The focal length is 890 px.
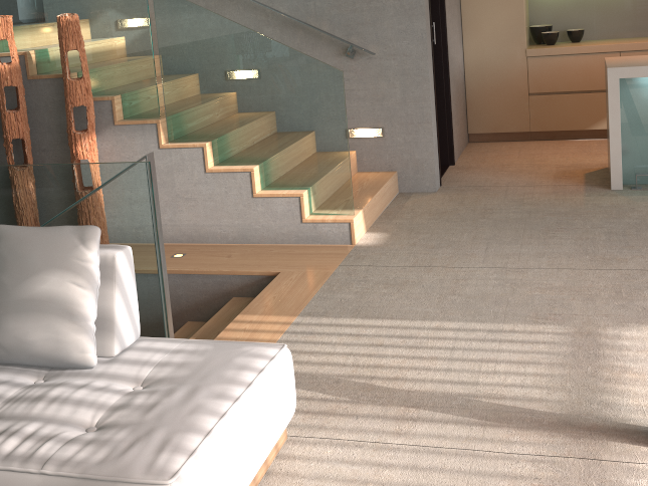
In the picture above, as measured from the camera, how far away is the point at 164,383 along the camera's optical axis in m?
3.02

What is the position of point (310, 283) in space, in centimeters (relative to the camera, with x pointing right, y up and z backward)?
(-8, -22, -509)

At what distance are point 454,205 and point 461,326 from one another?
7.63 feet

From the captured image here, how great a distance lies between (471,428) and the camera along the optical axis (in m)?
3.39

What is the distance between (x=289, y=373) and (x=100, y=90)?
11.3 feet

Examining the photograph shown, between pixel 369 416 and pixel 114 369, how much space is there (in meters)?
1.01

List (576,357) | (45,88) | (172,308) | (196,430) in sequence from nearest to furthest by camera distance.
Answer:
(196,430), (576,357), (172,308), (45,88)

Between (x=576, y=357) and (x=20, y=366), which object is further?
(x=576, y=357)

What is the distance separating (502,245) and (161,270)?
2442 mm

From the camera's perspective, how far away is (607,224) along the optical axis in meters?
5.76

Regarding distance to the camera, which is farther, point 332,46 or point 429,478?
point 332,46

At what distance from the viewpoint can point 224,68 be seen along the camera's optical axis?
5.74 meters

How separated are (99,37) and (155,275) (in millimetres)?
2702

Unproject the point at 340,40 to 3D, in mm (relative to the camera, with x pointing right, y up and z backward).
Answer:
(128, 1577, -6815)

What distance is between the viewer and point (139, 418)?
9.02 ft

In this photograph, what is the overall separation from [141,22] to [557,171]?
11.8 ft

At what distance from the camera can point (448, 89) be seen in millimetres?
7681

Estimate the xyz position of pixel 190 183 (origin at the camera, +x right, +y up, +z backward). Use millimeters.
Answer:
(-899, 401, -5950)

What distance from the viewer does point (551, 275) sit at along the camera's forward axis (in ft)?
16.1

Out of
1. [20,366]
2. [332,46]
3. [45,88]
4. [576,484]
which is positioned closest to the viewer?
[576,484]

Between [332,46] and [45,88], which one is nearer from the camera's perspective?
[45,88]

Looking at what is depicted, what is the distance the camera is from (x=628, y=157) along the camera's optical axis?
262 inches

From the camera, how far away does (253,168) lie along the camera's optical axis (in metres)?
5.79
